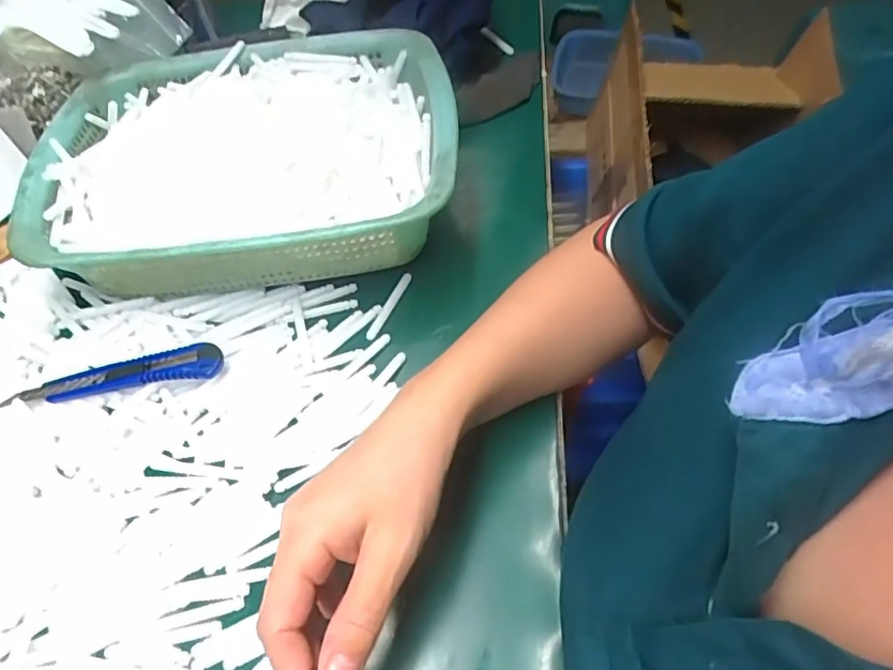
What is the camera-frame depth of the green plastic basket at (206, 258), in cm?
45.5
